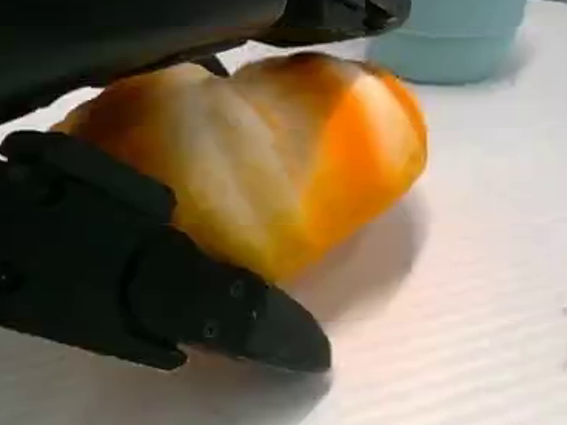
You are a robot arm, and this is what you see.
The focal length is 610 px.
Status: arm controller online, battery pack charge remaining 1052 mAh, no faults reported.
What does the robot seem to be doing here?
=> Grasping or picking something up
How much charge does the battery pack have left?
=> The battery pack has 1052 mAh remaining.
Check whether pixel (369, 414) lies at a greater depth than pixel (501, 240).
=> nope
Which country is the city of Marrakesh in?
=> Morocco
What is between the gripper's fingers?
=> An orange-and-cream, bread-like object
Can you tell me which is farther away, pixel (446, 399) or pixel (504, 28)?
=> pixel (504, 28)
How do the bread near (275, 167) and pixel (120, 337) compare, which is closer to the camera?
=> pixel (120, 337)
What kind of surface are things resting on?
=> Things are resting on a pale, whitish surface with faint lines.
